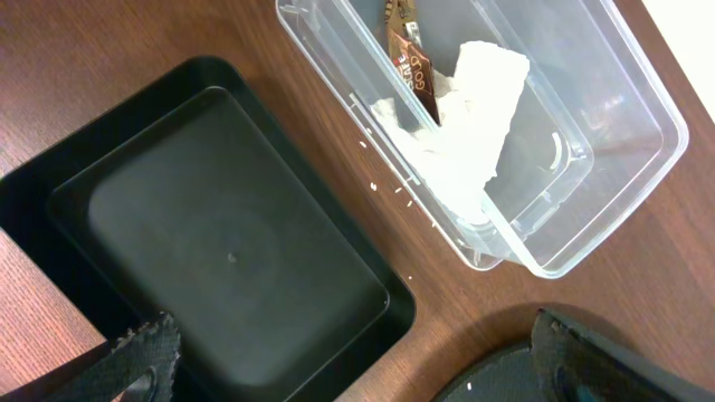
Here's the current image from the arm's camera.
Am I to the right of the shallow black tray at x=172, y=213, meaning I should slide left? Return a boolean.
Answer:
True
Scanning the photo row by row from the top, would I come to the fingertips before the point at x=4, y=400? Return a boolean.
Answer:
True.
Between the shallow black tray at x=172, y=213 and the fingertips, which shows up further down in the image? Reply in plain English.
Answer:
In the image, the fingertips appear further down.
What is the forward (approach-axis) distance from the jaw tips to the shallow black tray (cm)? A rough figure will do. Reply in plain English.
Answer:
19 cm or so.
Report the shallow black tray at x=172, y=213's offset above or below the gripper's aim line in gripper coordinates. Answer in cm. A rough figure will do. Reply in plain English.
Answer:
Shift 7 cm down.
